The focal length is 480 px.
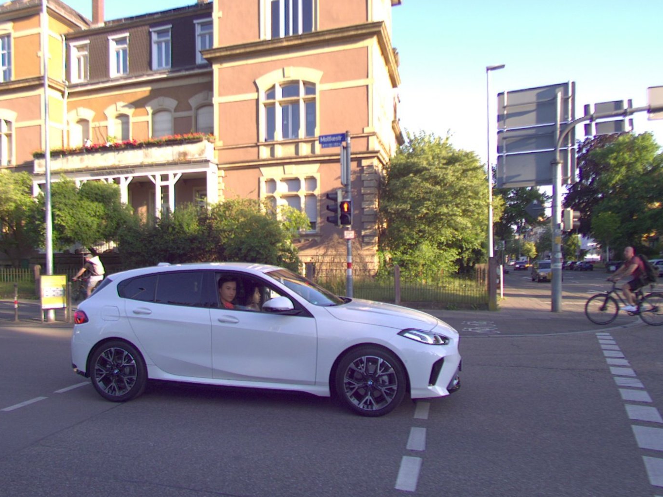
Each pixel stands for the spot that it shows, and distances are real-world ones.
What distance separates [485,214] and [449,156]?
2980mm

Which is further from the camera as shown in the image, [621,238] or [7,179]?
[621,238]

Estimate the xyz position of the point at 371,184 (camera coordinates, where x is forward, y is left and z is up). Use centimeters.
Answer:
(2015, -163, 253)

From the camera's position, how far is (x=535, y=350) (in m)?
8.13

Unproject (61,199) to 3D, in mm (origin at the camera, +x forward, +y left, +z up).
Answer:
(18722, 10860, 1916)

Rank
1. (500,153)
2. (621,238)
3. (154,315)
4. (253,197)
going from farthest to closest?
(621,238) > (253,197) > (500,153) > (154,315)

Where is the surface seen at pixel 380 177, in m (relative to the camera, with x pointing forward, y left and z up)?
(21.64, -2.12, 3.03)

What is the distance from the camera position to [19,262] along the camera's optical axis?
23800 millimetres

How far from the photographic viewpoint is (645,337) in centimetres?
956

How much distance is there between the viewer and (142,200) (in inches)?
960

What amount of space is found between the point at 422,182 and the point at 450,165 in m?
1.54

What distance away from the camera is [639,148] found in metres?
70.1

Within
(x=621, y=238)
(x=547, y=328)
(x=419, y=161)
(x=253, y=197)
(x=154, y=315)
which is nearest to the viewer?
(x=154, y=315)

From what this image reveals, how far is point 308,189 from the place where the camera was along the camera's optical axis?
69.1 ft

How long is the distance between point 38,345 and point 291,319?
6.45 m

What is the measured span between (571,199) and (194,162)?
69.8 metres

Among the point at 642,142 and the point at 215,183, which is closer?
the point at 215,183

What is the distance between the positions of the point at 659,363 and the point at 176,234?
15.2 metres

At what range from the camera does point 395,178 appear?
19325 mm

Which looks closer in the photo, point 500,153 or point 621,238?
point 500,153

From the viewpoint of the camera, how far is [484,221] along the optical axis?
19.3 meters

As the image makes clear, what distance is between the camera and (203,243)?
58.8ft

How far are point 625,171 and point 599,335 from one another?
7128 centimetres
